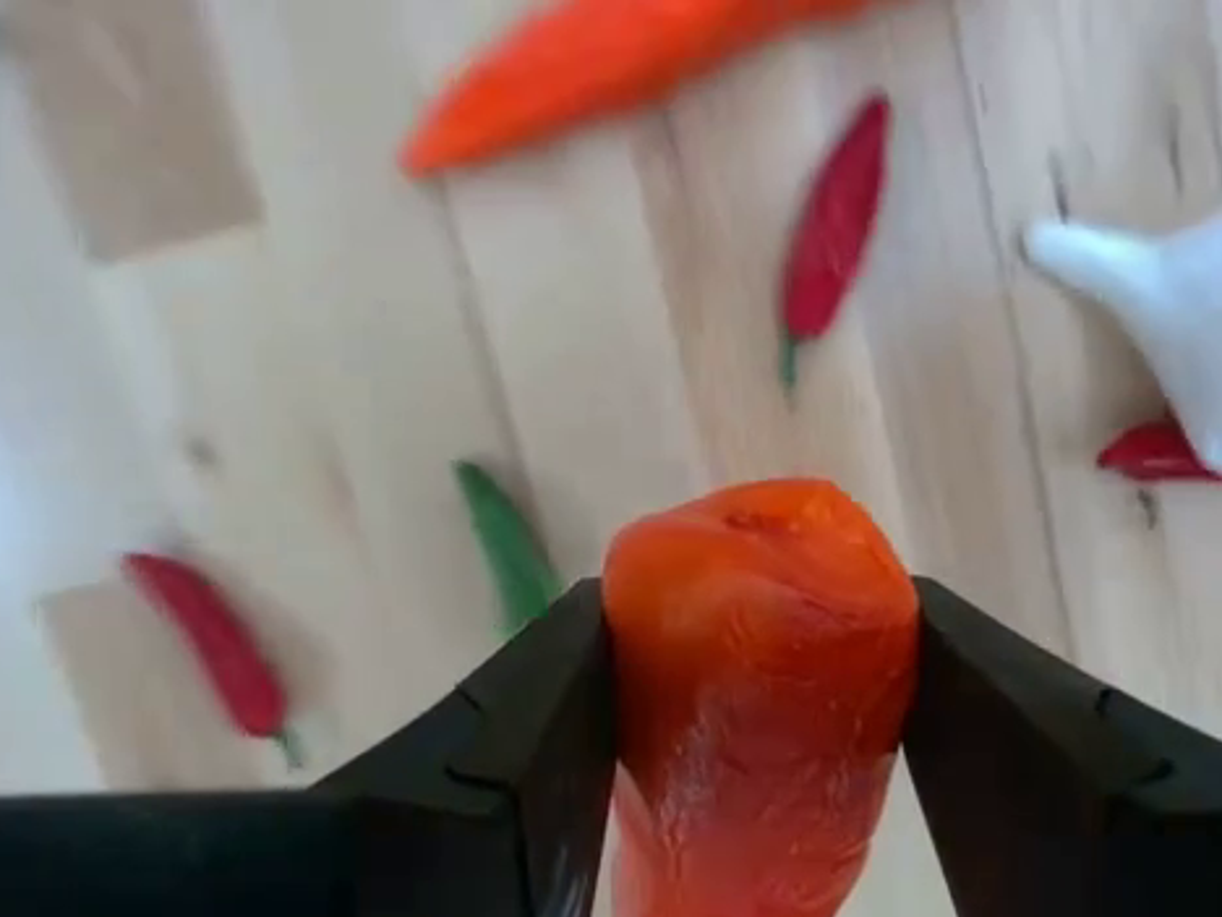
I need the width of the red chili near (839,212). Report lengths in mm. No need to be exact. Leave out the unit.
16
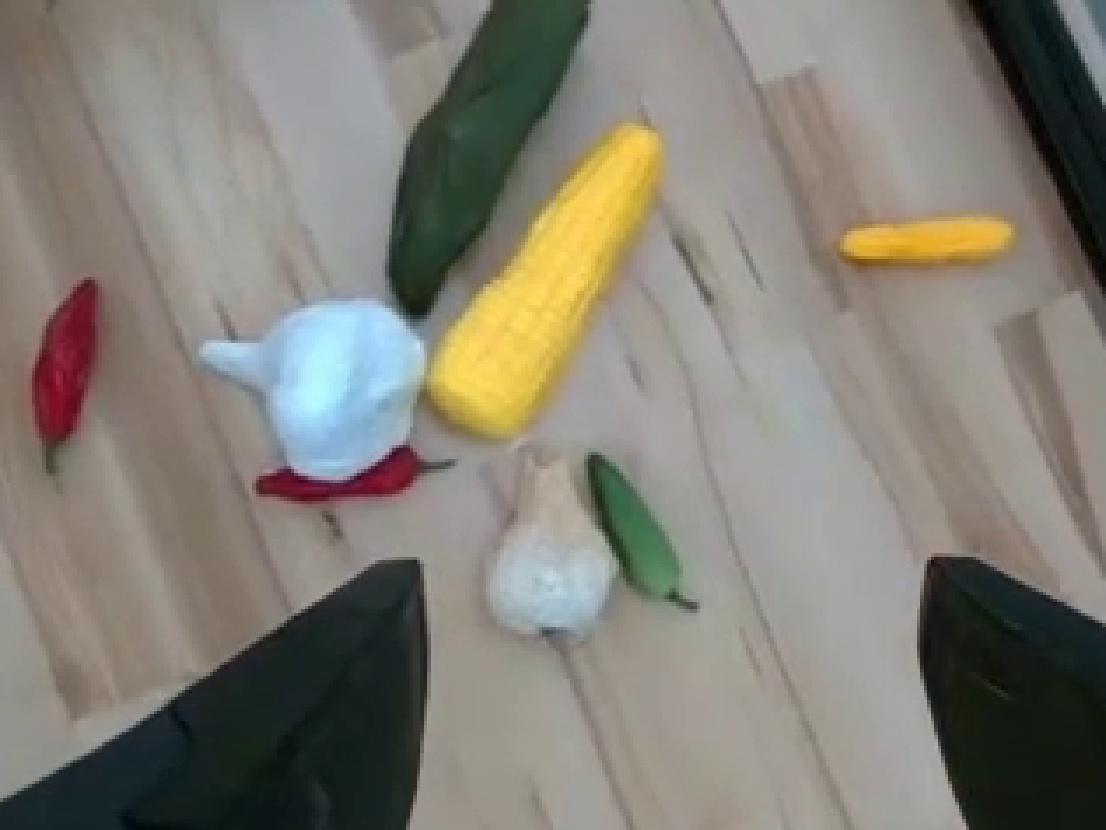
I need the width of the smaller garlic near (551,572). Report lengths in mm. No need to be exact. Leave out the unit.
38
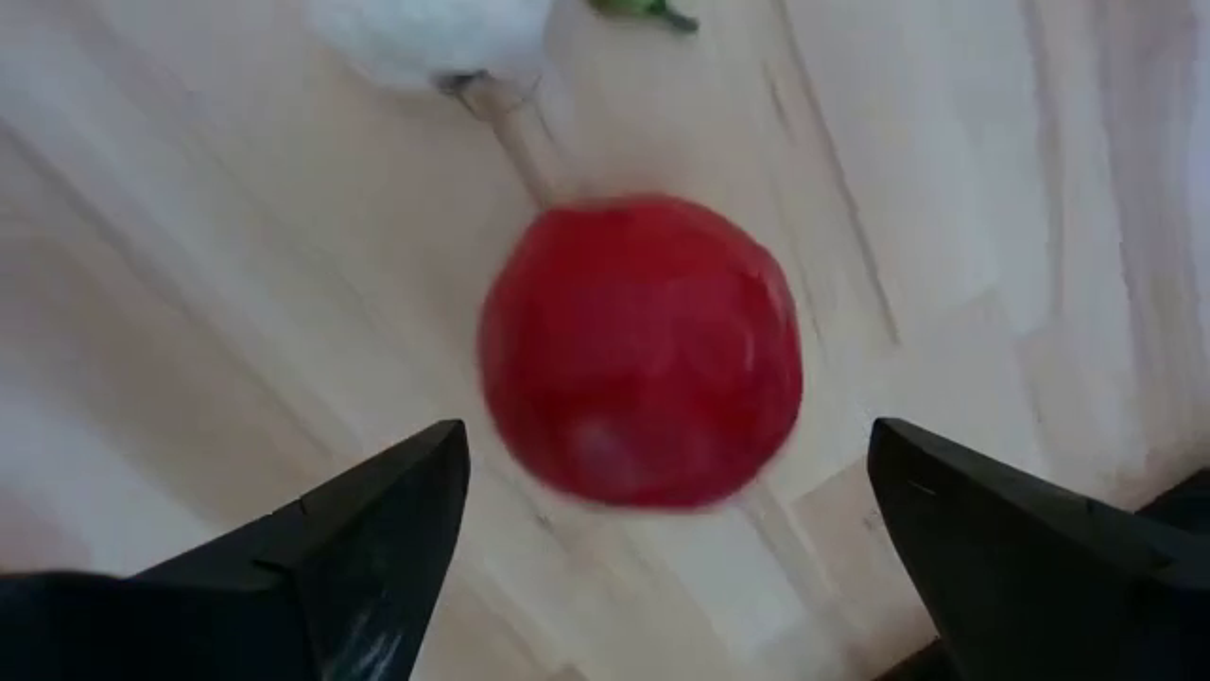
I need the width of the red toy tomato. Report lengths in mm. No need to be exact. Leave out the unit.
61
